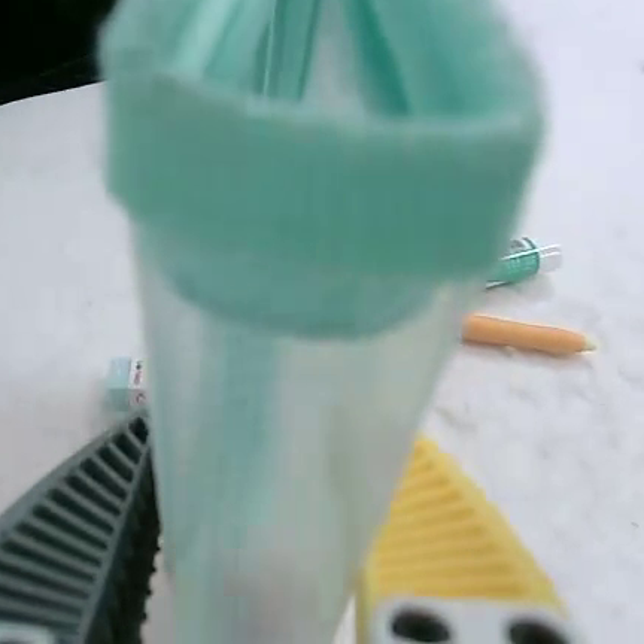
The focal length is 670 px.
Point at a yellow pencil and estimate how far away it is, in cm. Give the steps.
Location: (483, 330)
Opposite edges: (463, 327), (593, 345)
Size in the image = √((593 − 463)² + (345 − 327)²) = 131 px
True size ≈ 5.7 cm
Depth = focal length × true size / size in the image = 670 × 5.7 / 131 = 29.2 cm
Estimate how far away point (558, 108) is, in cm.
43.4
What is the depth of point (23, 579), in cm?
8.8
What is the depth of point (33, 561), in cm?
9.1
